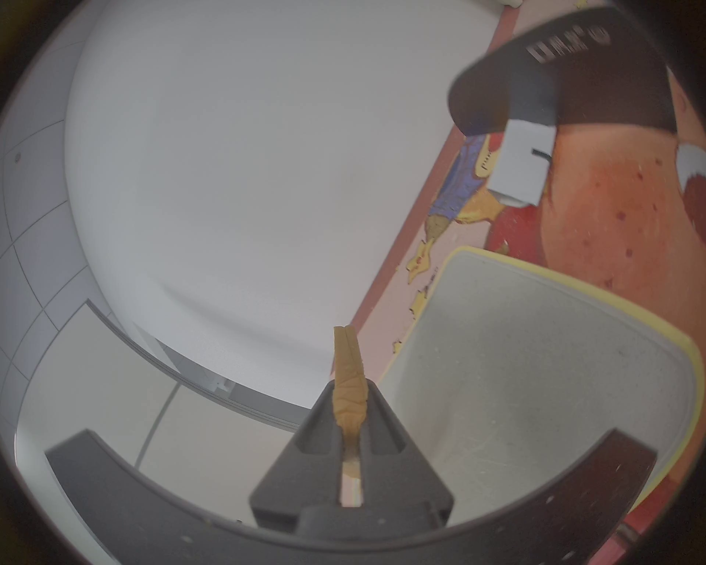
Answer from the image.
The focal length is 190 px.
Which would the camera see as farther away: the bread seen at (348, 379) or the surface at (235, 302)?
surface at (235, 302)
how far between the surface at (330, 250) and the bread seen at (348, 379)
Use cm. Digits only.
38.5
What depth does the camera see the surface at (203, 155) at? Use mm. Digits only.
329
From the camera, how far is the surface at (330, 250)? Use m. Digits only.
0.440
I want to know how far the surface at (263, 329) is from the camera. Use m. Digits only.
0.669
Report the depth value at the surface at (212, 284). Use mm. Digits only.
570
